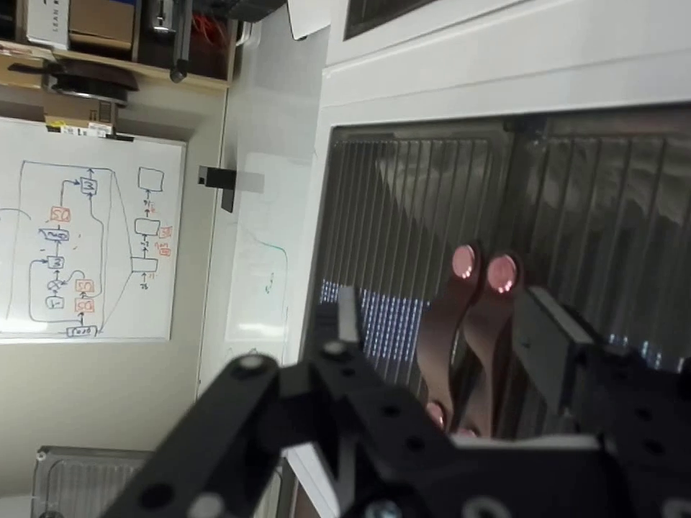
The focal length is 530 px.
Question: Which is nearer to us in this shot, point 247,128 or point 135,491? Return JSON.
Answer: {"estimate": "point 135,491"}

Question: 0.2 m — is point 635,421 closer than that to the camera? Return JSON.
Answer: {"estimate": true}

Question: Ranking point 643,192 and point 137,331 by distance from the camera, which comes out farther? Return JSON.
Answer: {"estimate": "point 137,331"}

